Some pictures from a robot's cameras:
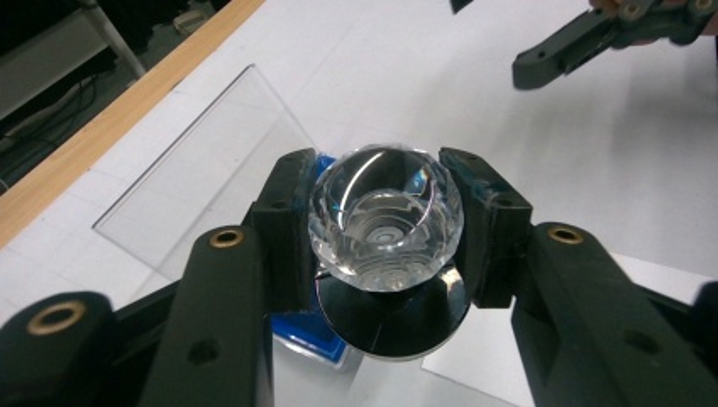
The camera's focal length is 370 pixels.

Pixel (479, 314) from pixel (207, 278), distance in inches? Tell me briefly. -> About 7.3 inches, straight-line.
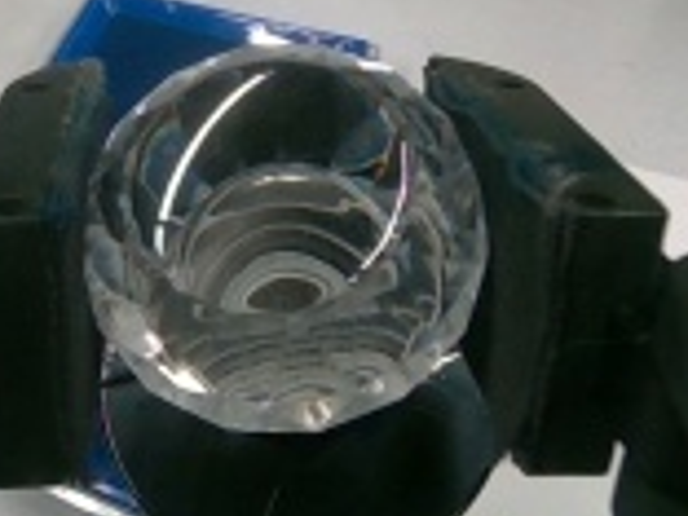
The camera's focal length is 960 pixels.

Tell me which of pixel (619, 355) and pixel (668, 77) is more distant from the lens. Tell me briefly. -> Looks like pixel (668, 77).
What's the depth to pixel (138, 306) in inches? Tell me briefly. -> Somewhere near 3.4 inches.
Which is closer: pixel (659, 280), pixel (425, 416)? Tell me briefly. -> Pixel (659, 280) is closer.
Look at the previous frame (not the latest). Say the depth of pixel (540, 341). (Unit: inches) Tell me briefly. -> I'd say 2.8 inches.
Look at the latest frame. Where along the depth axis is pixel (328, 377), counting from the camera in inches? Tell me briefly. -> 3.5 inches from the camera.
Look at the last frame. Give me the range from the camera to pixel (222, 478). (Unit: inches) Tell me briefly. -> Roughly 4.1 inches from the viewpoint.
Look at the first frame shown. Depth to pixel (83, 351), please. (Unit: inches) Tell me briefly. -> Looks like 2.1 inches.
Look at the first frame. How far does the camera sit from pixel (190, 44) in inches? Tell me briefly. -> 19.5 inches from the camera.
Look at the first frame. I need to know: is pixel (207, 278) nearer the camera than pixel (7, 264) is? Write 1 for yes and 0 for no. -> 1
